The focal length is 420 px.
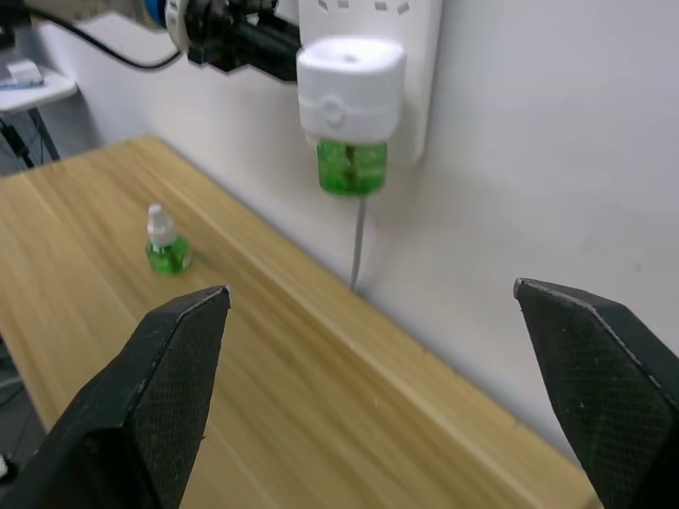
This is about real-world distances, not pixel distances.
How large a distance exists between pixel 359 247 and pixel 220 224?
0.736 feet

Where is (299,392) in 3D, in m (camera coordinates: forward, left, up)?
(0.391, 0.038, -0.132)

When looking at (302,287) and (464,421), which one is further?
(302,287)

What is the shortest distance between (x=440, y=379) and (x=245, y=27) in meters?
0.344

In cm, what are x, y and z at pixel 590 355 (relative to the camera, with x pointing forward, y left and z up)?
(7.4, -4.5, -1.8)

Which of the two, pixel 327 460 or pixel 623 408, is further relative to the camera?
pixel 327 460

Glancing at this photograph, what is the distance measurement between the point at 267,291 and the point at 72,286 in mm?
229

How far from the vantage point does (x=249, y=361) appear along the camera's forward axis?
415 mm

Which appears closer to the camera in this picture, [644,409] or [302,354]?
[644,409]

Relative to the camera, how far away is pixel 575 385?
78 mm

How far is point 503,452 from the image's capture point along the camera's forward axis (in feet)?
1.167

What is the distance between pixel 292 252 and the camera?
1.731 feet

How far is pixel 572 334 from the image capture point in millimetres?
79

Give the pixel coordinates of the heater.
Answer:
(350, 90)

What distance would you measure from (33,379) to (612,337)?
1.584 feet

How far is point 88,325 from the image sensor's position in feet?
1.448

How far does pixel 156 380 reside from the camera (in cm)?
6.4

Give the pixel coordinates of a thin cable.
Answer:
(359,248)

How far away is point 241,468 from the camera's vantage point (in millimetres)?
339
